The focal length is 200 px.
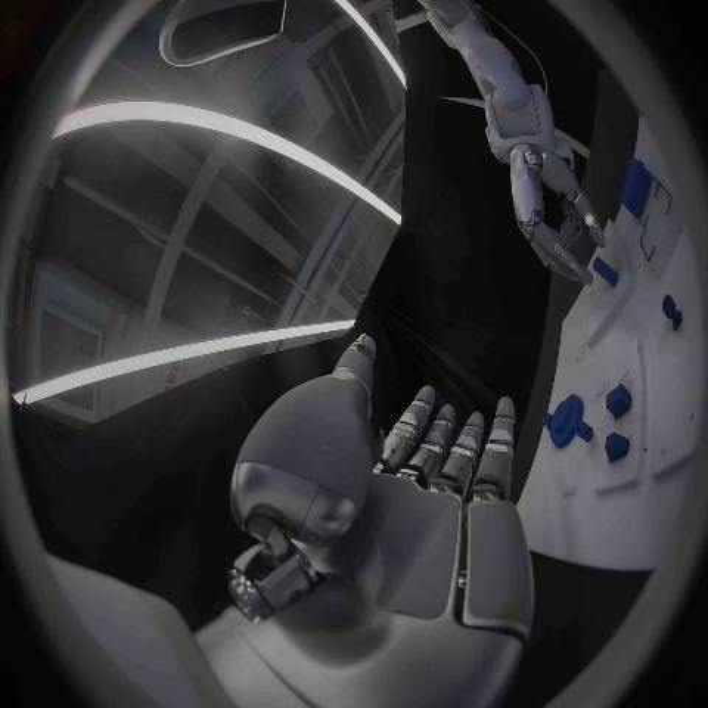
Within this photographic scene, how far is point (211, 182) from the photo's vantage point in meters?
1.34

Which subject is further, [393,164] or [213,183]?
[393,164]

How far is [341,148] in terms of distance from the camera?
6.606ft

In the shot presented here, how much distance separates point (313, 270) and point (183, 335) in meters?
1.80

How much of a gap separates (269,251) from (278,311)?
0.68 m

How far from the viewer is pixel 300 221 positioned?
210.5 centimetres

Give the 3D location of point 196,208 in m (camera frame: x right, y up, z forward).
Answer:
(-1.565, 1.153, 1.378)

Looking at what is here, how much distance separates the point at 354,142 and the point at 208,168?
1.82 meters

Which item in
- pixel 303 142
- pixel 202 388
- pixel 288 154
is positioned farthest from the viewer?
pixel 303 142

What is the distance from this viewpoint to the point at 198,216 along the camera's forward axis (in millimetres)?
1423

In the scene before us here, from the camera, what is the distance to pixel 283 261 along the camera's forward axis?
2.25 meters

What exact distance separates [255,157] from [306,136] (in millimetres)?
576

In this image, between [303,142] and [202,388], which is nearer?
[202,388]

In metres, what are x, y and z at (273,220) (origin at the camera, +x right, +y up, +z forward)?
(-0.929, 1.213, 1.931)

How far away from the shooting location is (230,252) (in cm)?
184.2

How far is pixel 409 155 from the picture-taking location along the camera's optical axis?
1199mm

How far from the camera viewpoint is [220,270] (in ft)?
6.13

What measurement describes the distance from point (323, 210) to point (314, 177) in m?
0.35

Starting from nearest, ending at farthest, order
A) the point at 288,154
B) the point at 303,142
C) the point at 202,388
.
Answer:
the point at 202,388
the point at 288,154
the point at 303,142

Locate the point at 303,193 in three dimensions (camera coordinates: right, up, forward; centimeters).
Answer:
(-60.8, 147.6, 194.6)

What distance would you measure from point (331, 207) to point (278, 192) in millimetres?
683

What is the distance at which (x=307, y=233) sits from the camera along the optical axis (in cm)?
223.2

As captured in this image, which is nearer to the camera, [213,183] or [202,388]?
[202,388]
